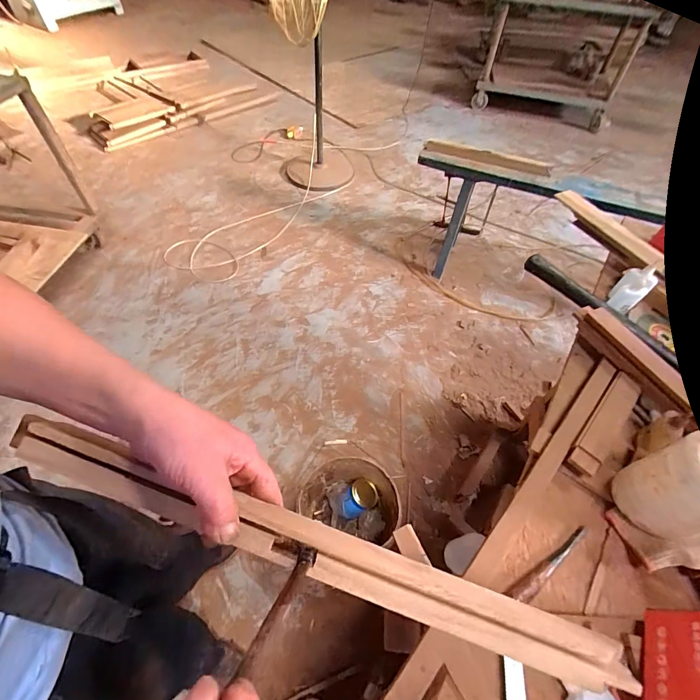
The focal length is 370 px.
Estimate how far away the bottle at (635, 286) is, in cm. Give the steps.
Edges: (656, 263), (611, 308)
Real size ≈ 12.3 cm
Apparent size = √((656 − 611)² + (308 − 263)²) = 64 px
Depth = focal length × real size / apparent size = 370 × 12.3 / 64 = 71.1 cm
